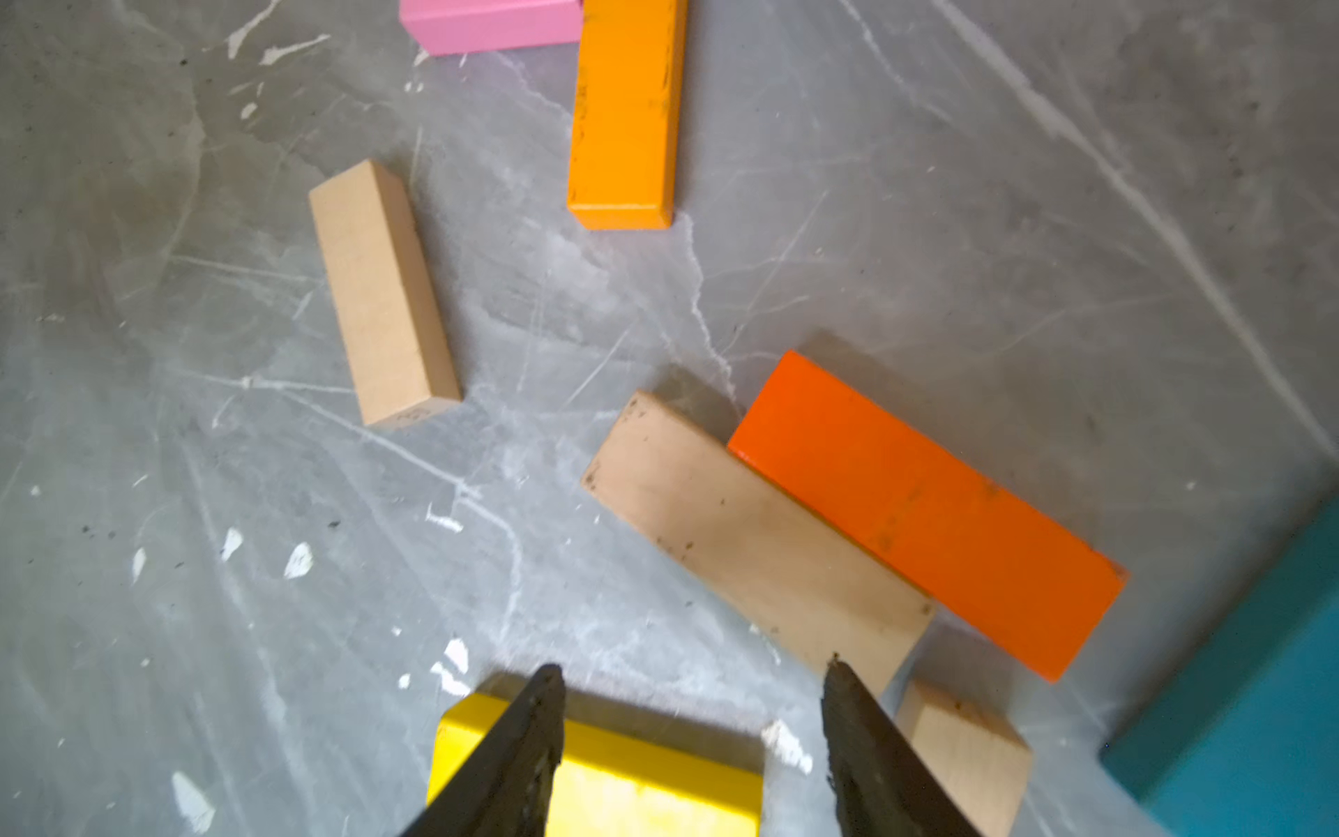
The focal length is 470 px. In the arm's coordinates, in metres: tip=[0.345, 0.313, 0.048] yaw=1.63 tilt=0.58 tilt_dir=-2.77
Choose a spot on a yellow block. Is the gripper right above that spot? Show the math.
Yellow block: at (602, 775)
Spot straight below the gripper: (715, 626)
Offset right in the picture ≈ -0.027 m
Offset up in the picture ≈ -0.031 m
Picture right, in the arm's axes = (cos(yaw), sin(yaw)) = (cos(1.63), sin(1.63)) = (-0.059, 0.998)
Picture up, in the arm's axes = (-sin(yaw), cos(yaw)) = (-0.998, -0.059)
Move = offset right · picture right + offset up · picture up = -0.027 · (-0.059, 0.998) + (-0.031) · (-0.998, -0.059) = (0.033, -0.025) m
Target = tip + move = (0.345, 0.313) + (0.033, -0.025) = (0.378, 0.288) m
Distance to move = √(0.033² + (-0.025)²) = 0.041 m
Lined up (within 0.02 m)? 0.041 ≥ 0.02, so no
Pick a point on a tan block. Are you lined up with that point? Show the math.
Tan block: at (753, 536)
Spot straight below the gripper: (715, 626)
Offset right in the picture ≈ 0.012 m
Offset up in the picture ≈ 0.025 m
Picture right, in the arm's axes = (cos(yaw), sin(yaw)) = (cos(1.63), sin(1.63)) = (-0.059, 0.998)
Picture up, in the arm's axes = (-sin(yaw), cos(yaw)) = (-0.998, -0.059)
Move = offset right · picture right + offset up · picture up = 0.012 · (-0.059, 0.998) + 0.025 · (-0.998, -0.059) = (-0.026, 0.011) m
Target = tip + move = (0.345, 0.313) + (-0.026, 0.011) = (0.319, 0.324) m
Distance to move = √((-0.026)² + 0.011²) = 0.028 m
Lined up (within 0.02 m)? 0.028 ≥ 0.02, so no
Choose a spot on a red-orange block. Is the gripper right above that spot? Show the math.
Red-orange block: at (927, 508)
Spot straight below the gripper: (715, 626)
Offset right in the picture ≈ 0.053 m
Offset up in the picture ≈ 0.033 m
Picture right, in the arm's axes = (cos(yaw), sin(yaw)) = (cos(1.63), sin(1.63)) = (-0.059, 0.998)
Picture up, in the arm's axes = (-sin(yaw), cos(yaw)) = (-0.998, -0.059)
Move = offset right · picture right + offset up · picture up = 0.053 · (-0.059, 0.998) + 0.033 · (-0.998, -0.059) = (-0.036, 0.051) m
Target = tip + move = (0.345, 0.313) + (-0.036, 0.051) = (0.309, 0.364) m
Distance to move = √((-0.036)² + 0.051²) = 0.062 m
Lined up (within 0.02 m)? 0.062 ≥ 0.02, so no
